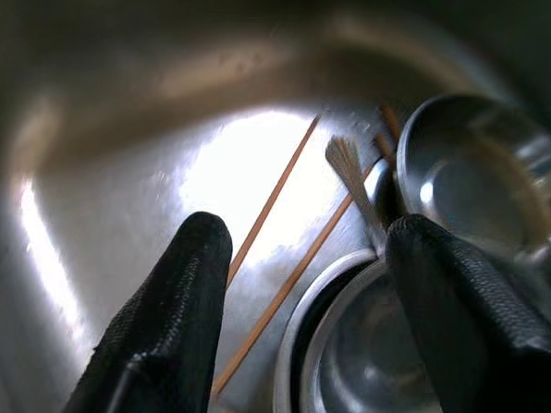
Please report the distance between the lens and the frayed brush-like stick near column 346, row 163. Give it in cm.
About 28.7 centimetres

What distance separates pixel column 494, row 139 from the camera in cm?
About 30.4 centimetres

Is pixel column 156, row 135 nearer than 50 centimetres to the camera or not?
Yes

